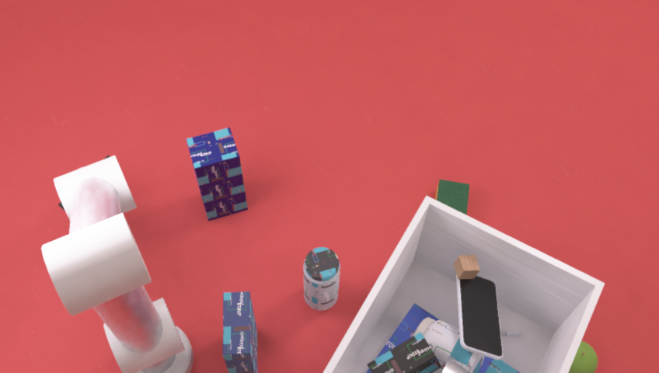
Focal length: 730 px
[INFO] spatial distance the jar at (321, 278) to the cube at (466, 266): 0.8 ft
[INFO] sensor-to-jar at (321, 278) distance: 3.9 ft
[INFO] depth order pixel (425, 276) vs the cube at (466, 266) - farther: Pixel (425, 276)
[INFO] depth of the box at (239, 332): 3.6 ft
[INFO] proximity winner pixel (503, 318) vs pixel (378, 291): Pixel (378, 291)
[INFO] farther from camera (pixel (114, 53) vs pixel (183, 371)): Pixel (114, 53)
